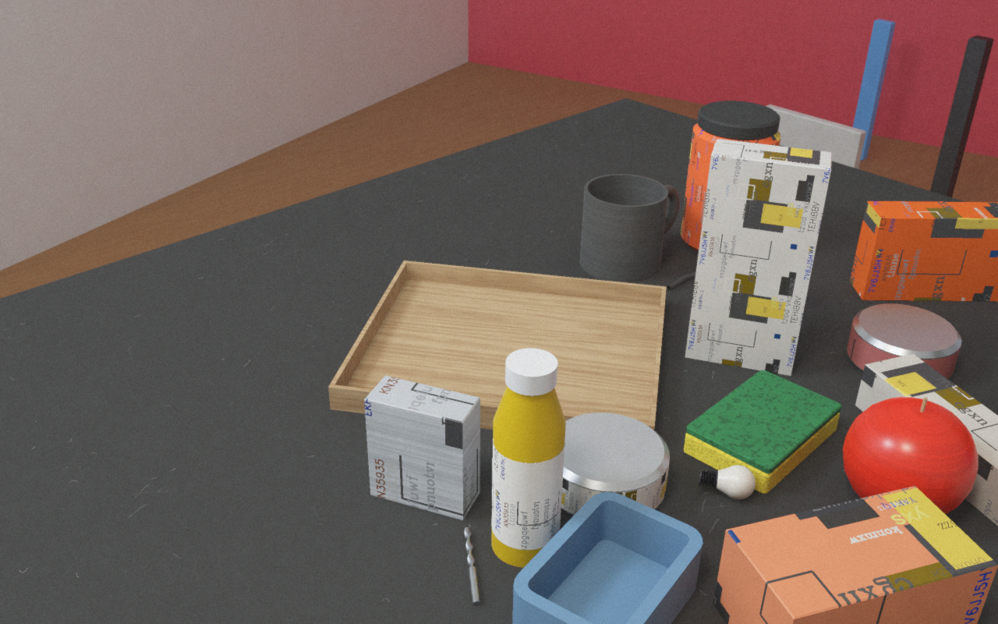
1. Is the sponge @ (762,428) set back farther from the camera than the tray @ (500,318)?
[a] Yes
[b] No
b
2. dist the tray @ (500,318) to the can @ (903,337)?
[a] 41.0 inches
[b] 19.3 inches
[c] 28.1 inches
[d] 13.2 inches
d
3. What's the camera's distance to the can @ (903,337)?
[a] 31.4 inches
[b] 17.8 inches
a
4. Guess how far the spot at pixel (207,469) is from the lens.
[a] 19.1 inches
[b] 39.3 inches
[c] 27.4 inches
c
